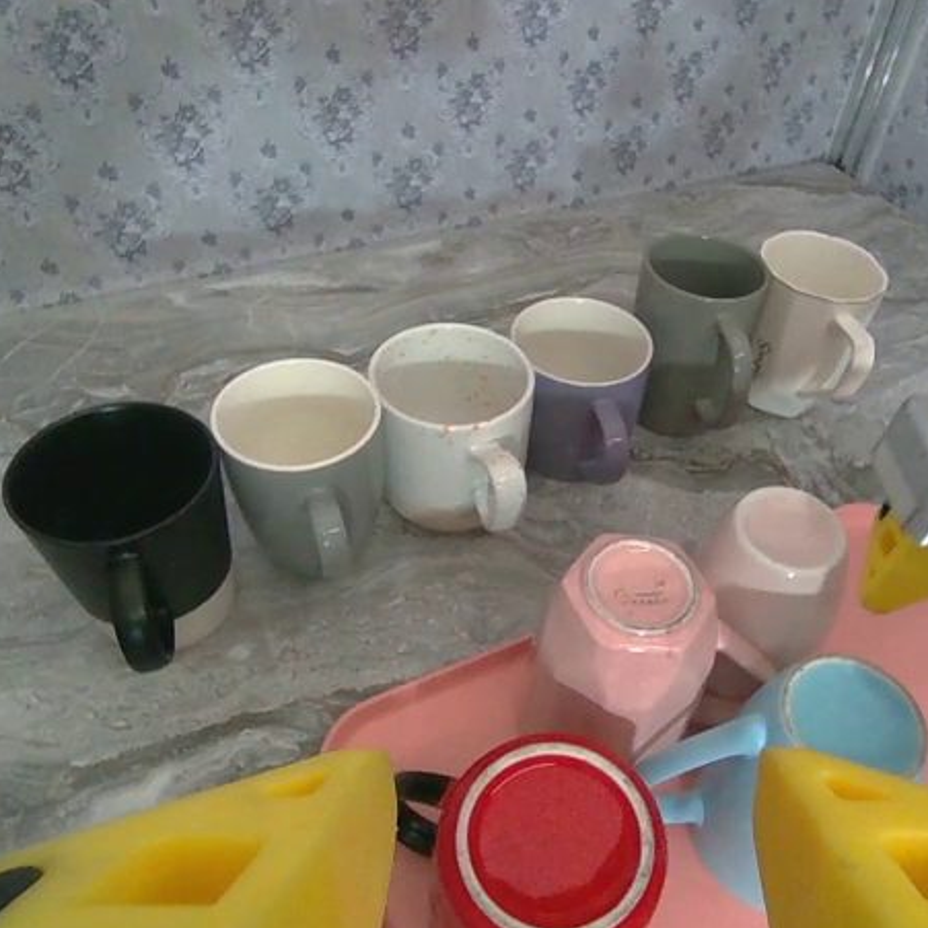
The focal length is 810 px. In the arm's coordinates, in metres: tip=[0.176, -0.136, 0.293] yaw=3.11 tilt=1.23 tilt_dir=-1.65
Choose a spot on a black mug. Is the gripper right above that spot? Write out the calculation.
Black mug: pixel (118, 509)
Going straight down, the gripper lands: below the image
Error right in the image ≈ -0.203 m
Error up in the image ≈ 0.233 m
Image right, in the arm's axes = (cos(yaw), sin(yaw)) = (cos(3.11), sin(3.11)) = (-1.000, 0.032)
Image up, in the arm's axes = (-sin(yaw), cos(yaw)) = (-0.032, -1.000)
Move = error right × image right + error up × image up = -0.203 × (-1.000, 0.032) + 0.233 × (-0.032, -1.000) = (0.196, -0.239) m
Target = tip + move = (0.176, -0.136) + (0.196, -0.239) = (0.372, -0.375) m
Length of the move = √(0.196² + (-0.239)²) = 0.309 m
Lined up (within 0.02 m)? 0.309 ≥ 0.02, so no
